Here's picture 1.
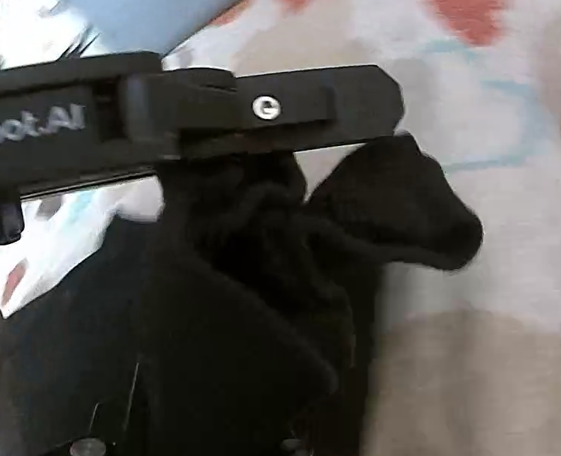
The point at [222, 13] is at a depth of 44.7 cm.
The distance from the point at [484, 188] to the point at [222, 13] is 36.3 cm.
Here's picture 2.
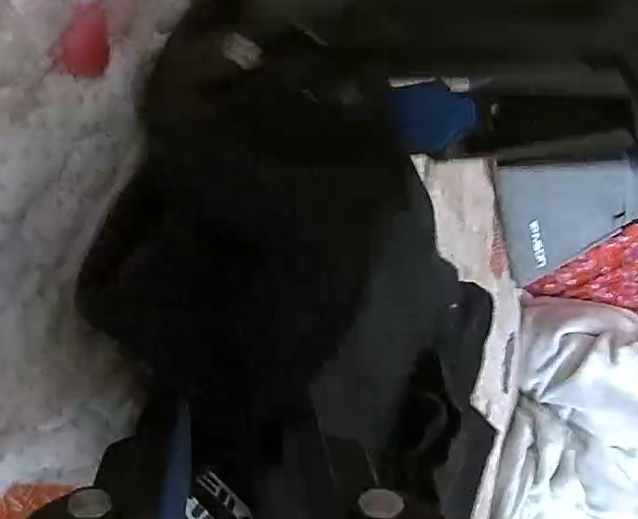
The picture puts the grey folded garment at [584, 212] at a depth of 67.2 cm.
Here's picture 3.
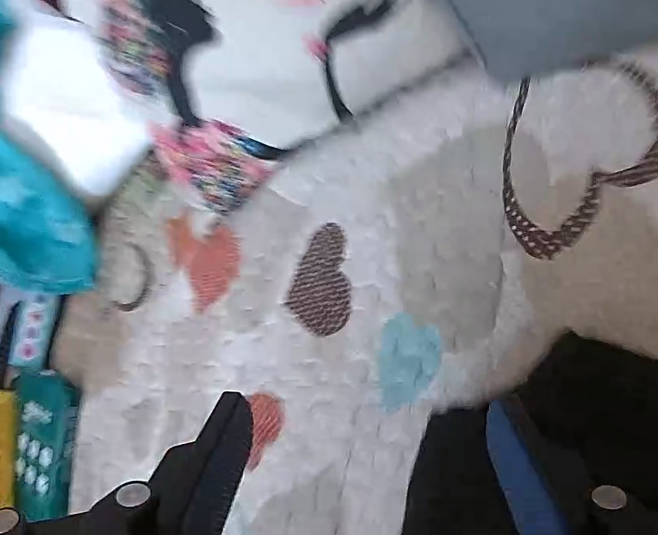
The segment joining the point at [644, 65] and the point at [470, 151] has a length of 11.7 cm.
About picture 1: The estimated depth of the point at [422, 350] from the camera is 16.4 cm.
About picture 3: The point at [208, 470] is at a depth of 8.5 cm.
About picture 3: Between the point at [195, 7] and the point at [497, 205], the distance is 25.4 cm.
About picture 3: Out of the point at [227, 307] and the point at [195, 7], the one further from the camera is the point at [227, 307].
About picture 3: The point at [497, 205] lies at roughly 24.6 cm from the camera.
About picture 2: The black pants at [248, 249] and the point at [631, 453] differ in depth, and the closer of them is the black pants at [248, 249].
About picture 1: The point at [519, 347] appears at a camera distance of 14.2 cm.
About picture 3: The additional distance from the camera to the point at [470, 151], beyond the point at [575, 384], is 10.4 cm.
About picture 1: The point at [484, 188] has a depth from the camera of 18.5 cm.
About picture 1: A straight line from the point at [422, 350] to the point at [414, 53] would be 17.4 cm long.
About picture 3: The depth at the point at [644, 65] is 18.9 cm.
